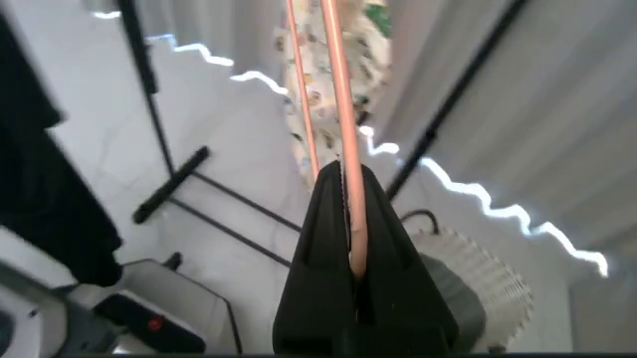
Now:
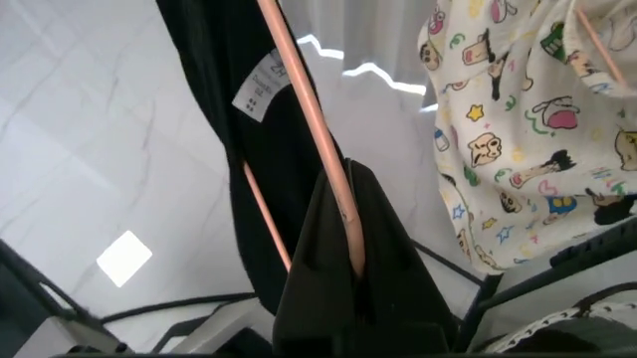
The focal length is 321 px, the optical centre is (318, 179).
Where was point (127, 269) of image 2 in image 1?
out of view
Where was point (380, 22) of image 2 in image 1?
[262, 35]
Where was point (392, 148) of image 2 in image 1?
[273, 144]
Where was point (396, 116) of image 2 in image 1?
[277, 118]
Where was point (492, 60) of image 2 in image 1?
[314, 40]
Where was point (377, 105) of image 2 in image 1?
[261, 108]
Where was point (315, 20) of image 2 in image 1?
[203, 27]
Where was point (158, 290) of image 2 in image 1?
hidden
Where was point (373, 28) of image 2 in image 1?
[256, 39]
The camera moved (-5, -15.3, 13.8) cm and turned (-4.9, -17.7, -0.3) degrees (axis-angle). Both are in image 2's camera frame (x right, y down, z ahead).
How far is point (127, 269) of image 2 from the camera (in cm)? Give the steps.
Same point in image 1: out of view, so can't triangulate
Estimated depth ≈ 108.6 cm
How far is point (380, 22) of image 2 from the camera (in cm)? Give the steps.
Same point in image 1: (262, 35)
Lens distortion: small
Corrected for the turn = (262, 35) rotated by (4.9, 17.7, 0.3) degrees = (363, 1)
Disparity in y = 1 - 22 = -21 px
Pixels from centre = 1 - 179 = -178 px
Depth = (focal length × move down - pixels from centre × move ahead) / disparity = (321 × (-15.3) - (-178) × 13.8) / (-21) = (-4911.3 - (-2456.4)) / (-21) = -2454.9 / (-21) = 116.9 cm
